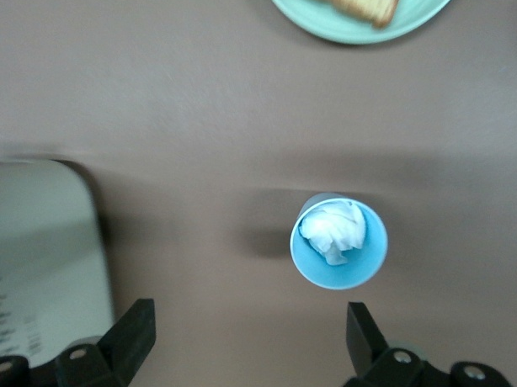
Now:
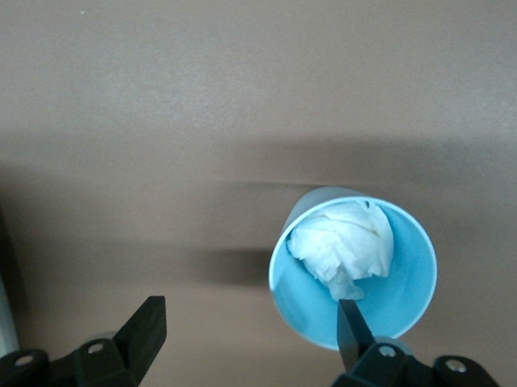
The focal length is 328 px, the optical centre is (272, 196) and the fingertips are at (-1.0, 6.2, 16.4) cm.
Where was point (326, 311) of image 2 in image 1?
[323, 270]
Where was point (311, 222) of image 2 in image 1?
[314, 214]
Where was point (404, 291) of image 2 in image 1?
[370, 256]
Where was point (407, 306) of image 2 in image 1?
[371, 265]
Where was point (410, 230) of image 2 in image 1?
[374, 221]
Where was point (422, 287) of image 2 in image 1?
[379, 253]
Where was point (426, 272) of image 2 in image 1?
[381, 243]
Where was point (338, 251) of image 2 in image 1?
[332, 233]
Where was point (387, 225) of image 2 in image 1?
[362, 217]
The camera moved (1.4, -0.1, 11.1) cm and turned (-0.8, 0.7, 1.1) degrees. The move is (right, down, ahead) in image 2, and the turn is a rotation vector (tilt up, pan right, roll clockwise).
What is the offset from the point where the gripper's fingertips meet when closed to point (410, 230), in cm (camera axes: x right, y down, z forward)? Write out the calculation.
Match in image 1: (374, 221)
Lens distortion: small
Without the rotation = (374, 221) rotated by (0.8, -0.7, -1.1) degrees = (370, 214)
Parallax in x = 370 - 410 = -40 px
Pixels from centre = 370 - 272 = 98 px
Depth = (focal length · move right - pixels from centre · move ahead) / parallax = (328 · 1.4 - 98 · 11.1) / (-40) = (459.2 - 1087.8) / (-40) = -628.6 / (-40) = 15.7 cm
Right of the camera = (x - centre x) · depth / focal length = (410 - 272) · 15.7 / 328 = 6.6 cm
Down from the camera = (y - centre y) · depth / focal length = (230 - 196) · 15.7 / 328 = 1.6 cm
From the fingertips = (right, down, depth) - fingertips = (6.6, 1.6, 15.7) - (-1.0, 6.2, 16.4) = (7.6, -4.6, -0.7) cm
Between the fingers? no
